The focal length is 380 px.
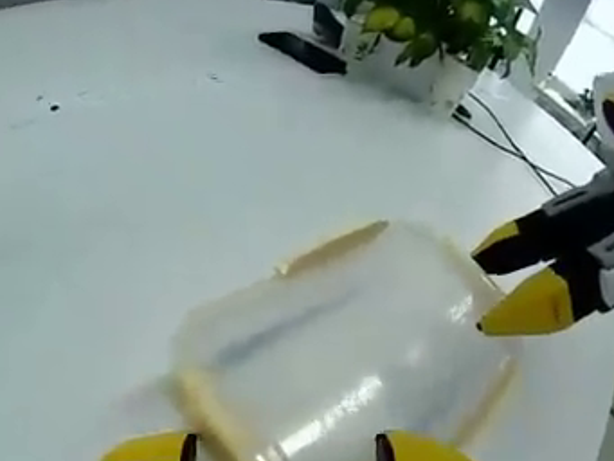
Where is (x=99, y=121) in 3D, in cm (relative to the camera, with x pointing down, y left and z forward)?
(-10.8, 19.6, 31.7)

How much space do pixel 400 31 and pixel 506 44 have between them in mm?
196

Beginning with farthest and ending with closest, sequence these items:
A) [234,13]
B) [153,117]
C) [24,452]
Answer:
[234,13] > [153,117] > [24,452]

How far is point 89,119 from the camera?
0.32m

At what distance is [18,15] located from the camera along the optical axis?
0.51 meters

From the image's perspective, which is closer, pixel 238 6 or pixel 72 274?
pixel 72 274

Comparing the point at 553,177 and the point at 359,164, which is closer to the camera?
the point at 359,164

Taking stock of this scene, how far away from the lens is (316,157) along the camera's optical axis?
0.38 meters

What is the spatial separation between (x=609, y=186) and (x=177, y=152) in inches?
13.06

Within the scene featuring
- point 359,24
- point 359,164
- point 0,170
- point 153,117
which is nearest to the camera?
point 0,170

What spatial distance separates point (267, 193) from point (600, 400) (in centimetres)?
39.2

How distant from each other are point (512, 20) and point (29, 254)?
2.315 feet

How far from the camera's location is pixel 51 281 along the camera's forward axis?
19.1 centimetres

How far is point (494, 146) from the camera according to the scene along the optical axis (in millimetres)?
646

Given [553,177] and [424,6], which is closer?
[424,6]

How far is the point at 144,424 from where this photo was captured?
15.7 centimetres

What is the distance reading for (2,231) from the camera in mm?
199

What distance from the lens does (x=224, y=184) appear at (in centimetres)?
30.5

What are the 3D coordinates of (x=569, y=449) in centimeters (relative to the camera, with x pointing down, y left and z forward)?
(17.5, -22.4, 22.1)

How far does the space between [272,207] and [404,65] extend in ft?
1.49

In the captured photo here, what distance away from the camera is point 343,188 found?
0.36 metres

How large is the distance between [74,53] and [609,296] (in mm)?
607

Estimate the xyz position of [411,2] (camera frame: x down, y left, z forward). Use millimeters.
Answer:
(-371, -172, 523)
